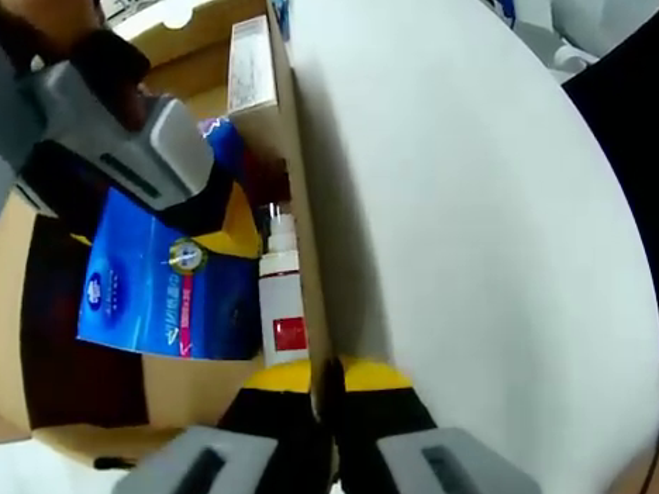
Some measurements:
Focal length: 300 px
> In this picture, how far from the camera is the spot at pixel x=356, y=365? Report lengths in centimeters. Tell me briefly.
Maybe 10.6 cm.
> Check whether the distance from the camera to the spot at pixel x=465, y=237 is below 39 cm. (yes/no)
Yes
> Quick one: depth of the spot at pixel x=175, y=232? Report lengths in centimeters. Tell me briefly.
Roughly 12.8 cm from the viewpoint.
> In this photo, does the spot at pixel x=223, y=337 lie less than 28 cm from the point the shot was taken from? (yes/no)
Yes
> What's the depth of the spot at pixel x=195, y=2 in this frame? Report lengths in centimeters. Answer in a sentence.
Its depth is about 36.6 cm.
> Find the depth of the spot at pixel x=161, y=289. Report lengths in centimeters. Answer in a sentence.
The camera is 11.9 cm from the spot at pixel x=161, y=289.
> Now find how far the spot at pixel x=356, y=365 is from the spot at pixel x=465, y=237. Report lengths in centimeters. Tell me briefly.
Somewhere around 11.1 cm.
